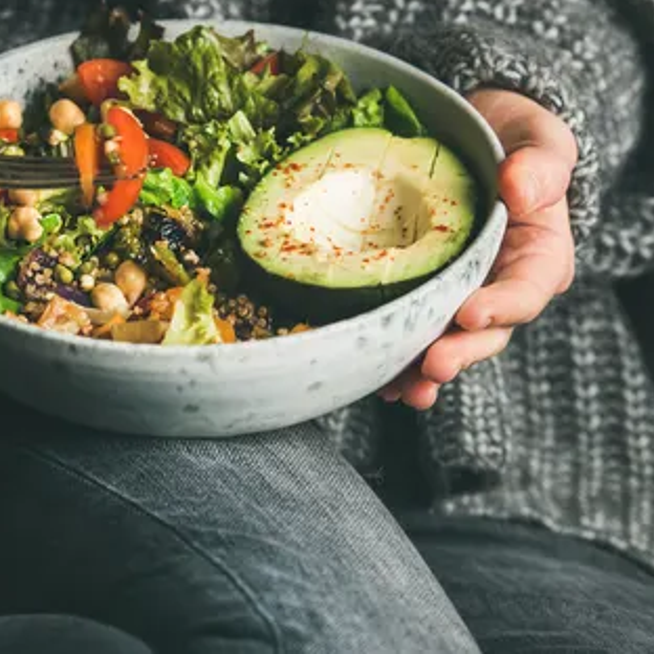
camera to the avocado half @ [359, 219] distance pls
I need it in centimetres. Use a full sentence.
The distance between the lens and the avocado half @ [359, 219] is 68.2 cm.
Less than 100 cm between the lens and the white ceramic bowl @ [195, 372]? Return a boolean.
True
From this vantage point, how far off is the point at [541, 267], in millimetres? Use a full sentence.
Along the camera's viewing axis, the point at [541, 267] is 703 mm out.
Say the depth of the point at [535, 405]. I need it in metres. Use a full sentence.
Seen from the camera, the point at [535, 405] lies at a depth of 0.852 m.
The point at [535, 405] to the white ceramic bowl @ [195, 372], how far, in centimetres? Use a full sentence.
As the crow flies, the point at [535, 405] to the white ceramic bowl @ [195, 372] is 27.6 cm.
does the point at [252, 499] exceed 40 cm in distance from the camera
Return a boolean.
True
